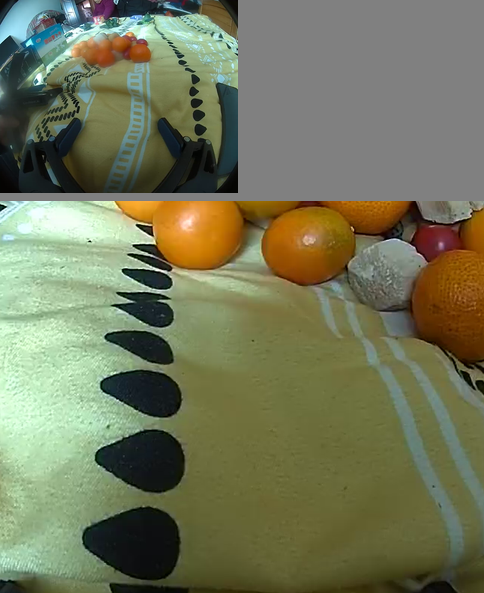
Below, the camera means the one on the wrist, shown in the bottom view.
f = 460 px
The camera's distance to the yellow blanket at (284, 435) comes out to 10.6 cm.
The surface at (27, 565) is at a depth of 8.1 cm.
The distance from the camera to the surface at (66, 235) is 18.6 cm.
